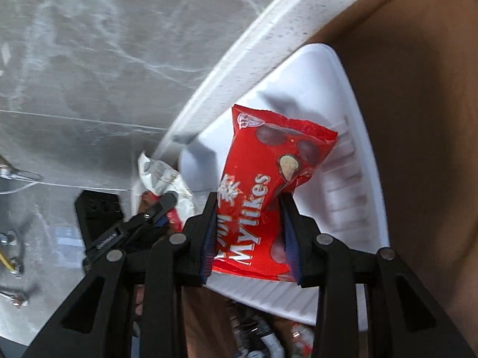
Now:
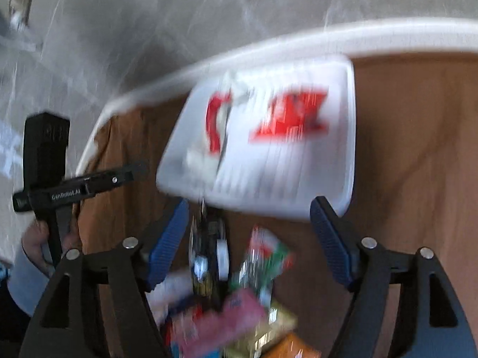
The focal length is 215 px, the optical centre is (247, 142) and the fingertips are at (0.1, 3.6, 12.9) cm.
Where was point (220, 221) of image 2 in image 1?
[257, 316]
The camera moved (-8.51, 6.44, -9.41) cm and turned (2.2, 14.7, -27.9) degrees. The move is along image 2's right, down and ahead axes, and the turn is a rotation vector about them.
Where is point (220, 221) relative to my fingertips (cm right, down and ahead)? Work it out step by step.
Match in image 1: (257, 316)
Lens distortion: too large to triangulate
Depth ≈ 24.1 cm
Right of the camera ≈ -3.2 cm
Down from the camera ≈ 9.4 cm
From the fingertips = (right, down, depth) − fingertips = (-3.2, 9.4, 24.1) − (0.1, 3.6, 12.9) = (-3.3, 5.8, 11.2) cm
Is that point where the fingertips would close? no
